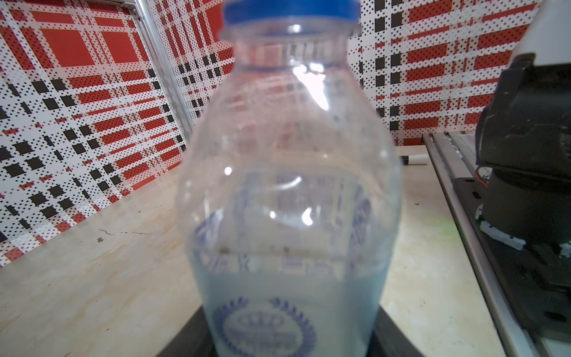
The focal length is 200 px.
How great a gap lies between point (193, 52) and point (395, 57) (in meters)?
0.550

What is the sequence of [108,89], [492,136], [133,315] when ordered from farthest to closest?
[108,89]
[133,315]
[492,136]

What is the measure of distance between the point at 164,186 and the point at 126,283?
0.309 meters

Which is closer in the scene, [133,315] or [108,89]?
[133,315]

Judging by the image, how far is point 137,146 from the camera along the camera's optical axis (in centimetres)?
60.3

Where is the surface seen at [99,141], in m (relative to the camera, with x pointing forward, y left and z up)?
(0.527, 0.498, 0.087)

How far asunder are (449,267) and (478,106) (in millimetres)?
380

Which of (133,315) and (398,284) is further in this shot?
(133,315)

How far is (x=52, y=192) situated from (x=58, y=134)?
12.6cm

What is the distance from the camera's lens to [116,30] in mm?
540

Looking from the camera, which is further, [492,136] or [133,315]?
[133,315]

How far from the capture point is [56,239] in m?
0.412

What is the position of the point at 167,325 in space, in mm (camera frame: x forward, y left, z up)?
(205, 124, -143)

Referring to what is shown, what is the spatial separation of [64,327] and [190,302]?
151 mm

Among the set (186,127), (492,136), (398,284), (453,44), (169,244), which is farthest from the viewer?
(186,127)

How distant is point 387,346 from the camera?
60mm

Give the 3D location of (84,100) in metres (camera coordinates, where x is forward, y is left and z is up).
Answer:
(0.494, 0.505, 0.175)

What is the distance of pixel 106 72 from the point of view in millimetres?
528

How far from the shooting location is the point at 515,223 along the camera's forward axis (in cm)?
18.3

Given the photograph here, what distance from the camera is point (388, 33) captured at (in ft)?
1.345

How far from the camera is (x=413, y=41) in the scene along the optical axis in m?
0.402

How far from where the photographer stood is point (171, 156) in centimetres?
69.3

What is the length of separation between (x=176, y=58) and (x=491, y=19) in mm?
765
